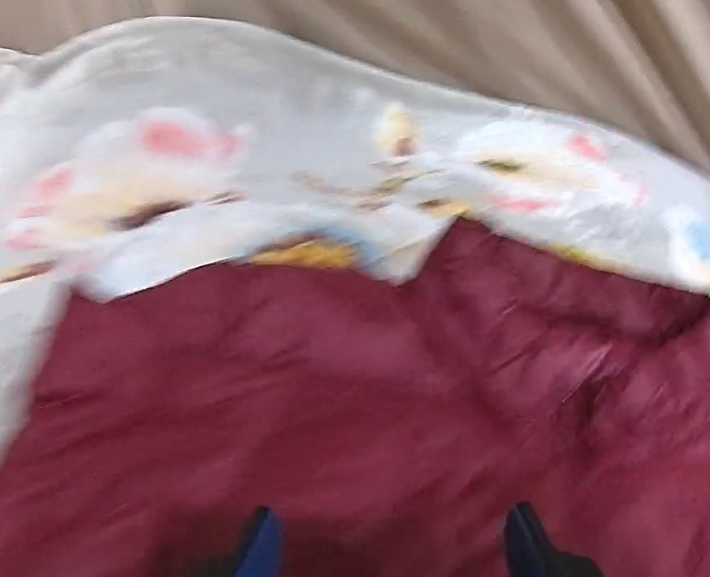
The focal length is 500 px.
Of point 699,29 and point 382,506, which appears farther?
point 699,29

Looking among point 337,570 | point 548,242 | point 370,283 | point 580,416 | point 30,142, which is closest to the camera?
point 337,570

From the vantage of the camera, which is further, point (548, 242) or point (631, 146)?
point (631, 146)

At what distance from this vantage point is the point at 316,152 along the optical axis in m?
0.407

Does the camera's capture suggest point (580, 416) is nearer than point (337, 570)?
No

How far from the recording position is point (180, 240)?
0.324 metres

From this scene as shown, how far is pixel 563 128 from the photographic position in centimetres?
41.9

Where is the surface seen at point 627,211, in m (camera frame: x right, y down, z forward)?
(0.202, -0.067, 0.336)

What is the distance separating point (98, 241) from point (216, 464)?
0.735 feet

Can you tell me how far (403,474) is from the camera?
0.184 m

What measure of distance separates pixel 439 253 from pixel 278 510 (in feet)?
0.548

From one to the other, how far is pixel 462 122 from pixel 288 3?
0.199m

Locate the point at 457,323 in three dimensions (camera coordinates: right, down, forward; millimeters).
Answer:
(52, 17, 250)

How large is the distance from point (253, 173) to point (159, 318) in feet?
0.619

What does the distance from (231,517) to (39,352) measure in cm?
12.9

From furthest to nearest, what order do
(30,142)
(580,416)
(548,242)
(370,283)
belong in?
1. (30,142)
2. (548,242)
3. (370,283)
4. (580,416)

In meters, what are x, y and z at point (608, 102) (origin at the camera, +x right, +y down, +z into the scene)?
(0.225, -0.182, 0.397)

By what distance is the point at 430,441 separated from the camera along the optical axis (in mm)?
198

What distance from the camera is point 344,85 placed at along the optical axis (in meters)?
0.451

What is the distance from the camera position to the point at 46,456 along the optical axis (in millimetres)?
161

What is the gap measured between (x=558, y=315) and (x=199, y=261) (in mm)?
219

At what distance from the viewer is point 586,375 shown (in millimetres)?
236

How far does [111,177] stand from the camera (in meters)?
0.364
